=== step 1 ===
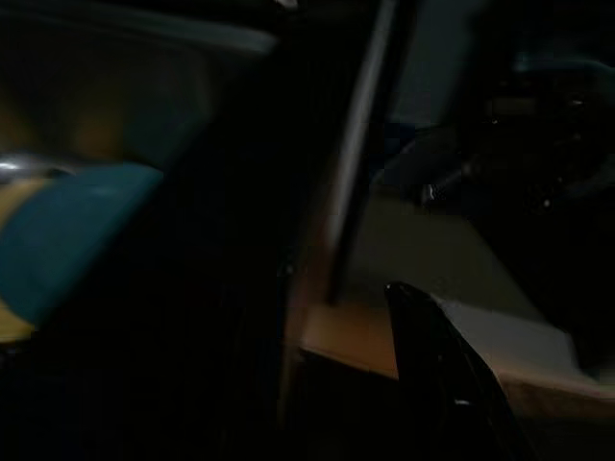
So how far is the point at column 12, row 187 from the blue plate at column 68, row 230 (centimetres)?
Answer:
That's roughly 12.6 centimetres.
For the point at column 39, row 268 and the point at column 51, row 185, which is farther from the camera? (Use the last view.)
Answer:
Probably the point at column 51, row 185.
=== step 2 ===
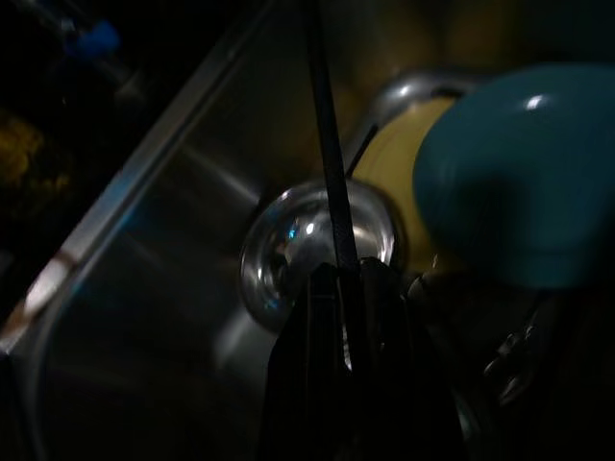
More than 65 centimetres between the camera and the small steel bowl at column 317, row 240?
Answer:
no
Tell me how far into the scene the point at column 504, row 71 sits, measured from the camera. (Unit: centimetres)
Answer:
41.5 centimetres or so.
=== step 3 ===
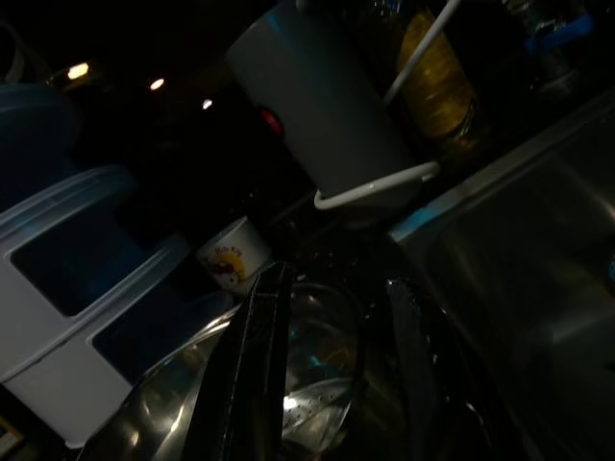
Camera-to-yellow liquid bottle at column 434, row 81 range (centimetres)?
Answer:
Roughly 47.0 centimetres.
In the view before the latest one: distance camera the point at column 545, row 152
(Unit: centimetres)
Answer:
It's 35.3 centimetres away.
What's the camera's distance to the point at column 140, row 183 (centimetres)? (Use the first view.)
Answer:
Approximately 46.2 centimetres.
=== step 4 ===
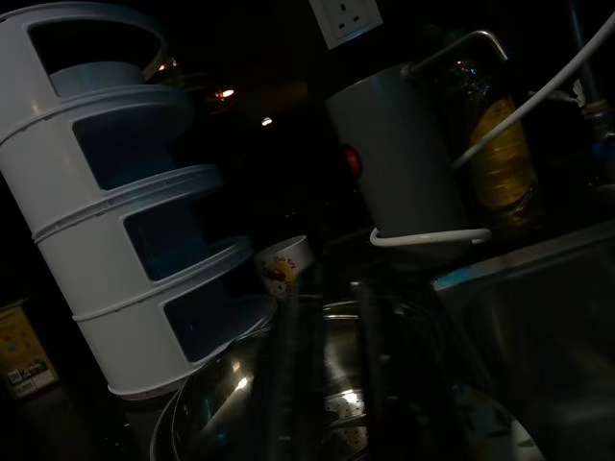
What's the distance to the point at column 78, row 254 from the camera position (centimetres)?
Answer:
Roughly 41.3 centimetres.
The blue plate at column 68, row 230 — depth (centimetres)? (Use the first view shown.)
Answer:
Depth: 41.4 centimetres.
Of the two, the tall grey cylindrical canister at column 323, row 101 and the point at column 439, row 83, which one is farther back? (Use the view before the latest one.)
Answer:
The farther one is the point at column 439, row 83.
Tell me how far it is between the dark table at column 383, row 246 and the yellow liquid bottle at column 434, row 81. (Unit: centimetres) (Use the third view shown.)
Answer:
Close to 21.3 centimetres.
